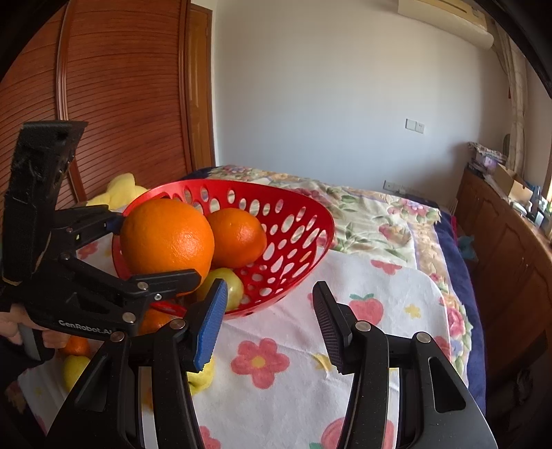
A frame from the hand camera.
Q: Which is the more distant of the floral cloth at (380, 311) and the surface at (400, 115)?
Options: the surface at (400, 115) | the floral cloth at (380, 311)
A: the surface at (400, 115)
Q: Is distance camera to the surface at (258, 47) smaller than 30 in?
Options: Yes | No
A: No
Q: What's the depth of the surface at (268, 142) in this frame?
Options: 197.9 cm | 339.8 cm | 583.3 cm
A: 197.9 cm
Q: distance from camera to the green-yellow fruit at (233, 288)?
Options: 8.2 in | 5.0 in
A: 8.2 in
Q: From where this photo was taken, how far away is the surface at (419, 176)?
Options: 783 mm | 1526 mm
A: 1526 mm
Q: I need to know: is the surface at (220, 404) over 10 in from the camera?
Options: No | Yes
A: No
